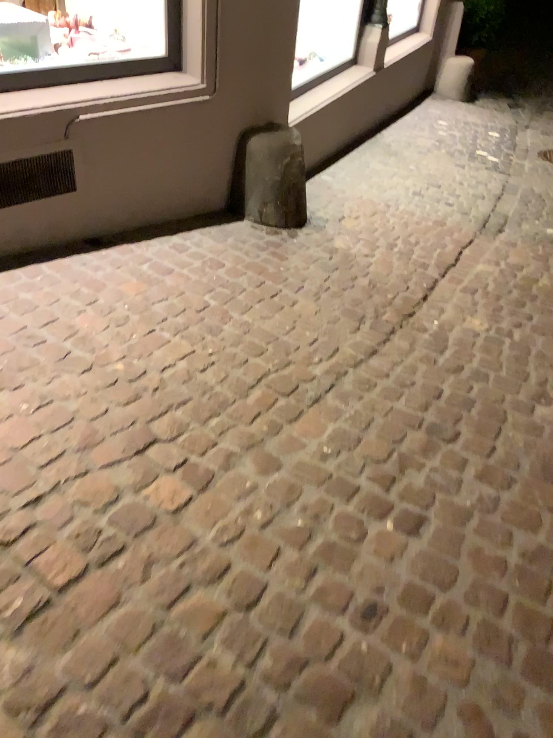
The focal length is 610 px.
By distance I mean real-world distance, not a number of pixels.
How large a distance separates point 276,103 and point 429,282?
1274mm

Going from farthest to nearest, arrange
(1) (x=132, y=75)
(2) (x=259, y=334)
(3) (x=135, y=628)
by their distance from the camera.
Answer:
1. (1) (x=132, y=75)
2. (2) (x=259, y=334)
3. (3) (x=135, y=628)

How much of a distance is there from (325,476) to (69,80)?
1971 millimetres

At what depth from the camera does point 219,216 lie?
3.16 m

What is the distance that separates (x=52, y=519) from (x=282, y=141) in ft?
7.36

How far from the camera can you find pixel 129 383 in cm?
198

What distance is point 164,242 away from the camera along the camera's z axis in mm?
2822

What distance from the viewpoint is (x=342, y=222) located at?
11.3ft

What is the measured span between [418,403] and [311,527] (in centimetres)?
70

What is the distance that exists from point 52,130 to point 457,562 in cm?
211

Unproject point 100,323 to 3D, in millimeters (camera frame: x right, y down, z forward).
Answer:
(-639, -140, 2227)

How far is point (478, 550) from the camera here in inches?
61.4

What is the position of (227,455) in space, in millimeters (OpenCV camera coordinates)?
(-140, 276, 1781)

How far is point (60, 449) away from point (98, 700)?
0.71m

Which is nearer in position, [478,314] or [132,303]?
[132,303]

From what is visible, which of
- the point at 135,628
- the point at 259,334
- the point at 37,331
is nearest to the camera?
the point at 135,628

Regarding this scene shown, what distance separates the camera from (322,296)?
2.66 m

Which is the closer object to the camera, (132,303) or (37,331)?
(37,331)

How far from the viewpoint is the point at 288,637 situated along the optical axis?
131cm

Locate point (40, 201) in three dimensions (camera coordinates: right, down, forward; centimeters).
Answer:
(-95, -65, 247)

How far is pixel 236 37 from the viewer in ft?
9.06

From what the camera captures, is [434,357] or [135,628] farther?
[434,357]

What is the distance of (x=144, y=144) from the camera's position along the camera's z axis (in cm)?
269
